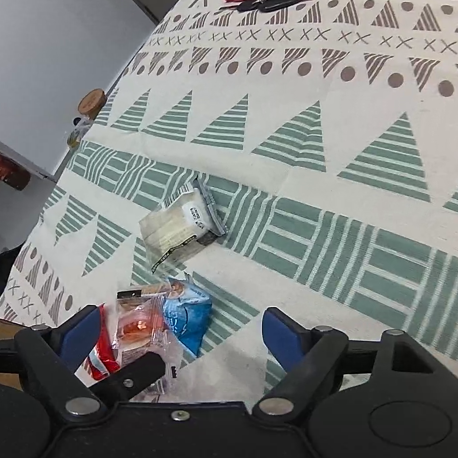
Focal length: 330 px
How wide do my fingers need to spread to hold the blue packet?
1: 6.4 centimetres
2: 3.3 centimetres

2

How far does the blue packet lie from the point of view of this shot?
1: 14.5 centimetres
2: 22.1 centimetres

2

